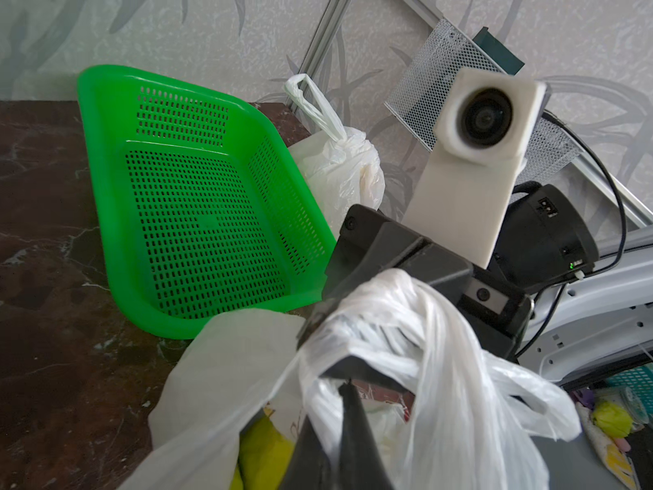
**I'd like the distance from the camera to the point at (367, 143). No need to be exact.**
46cm

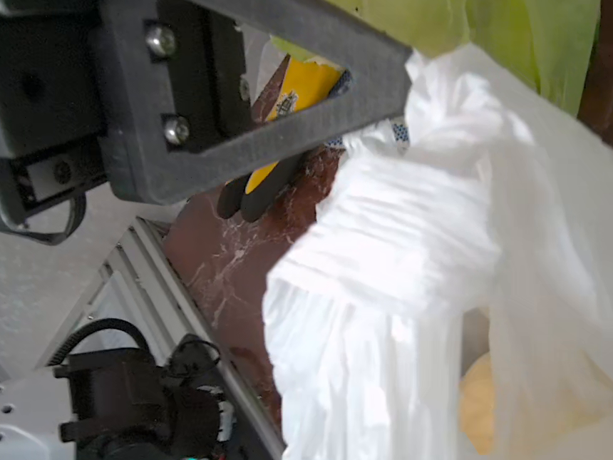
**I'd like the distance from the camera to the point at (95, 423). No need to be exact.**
37cm

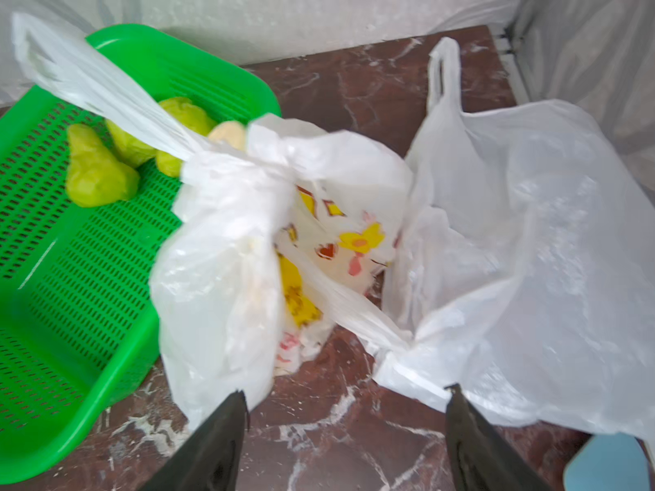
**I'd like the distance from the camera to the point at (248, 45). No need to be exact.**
42cm

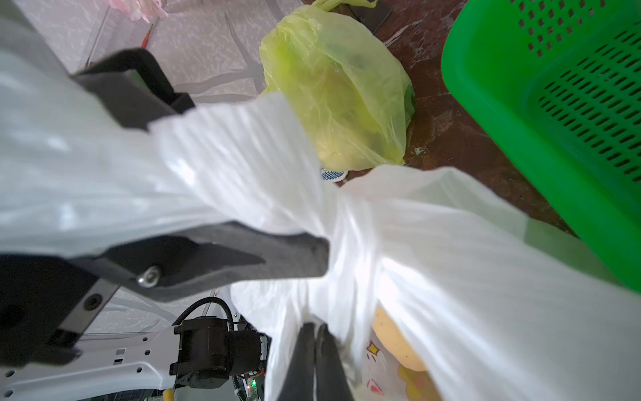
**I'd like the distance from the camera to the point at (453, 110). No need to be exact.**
27cm

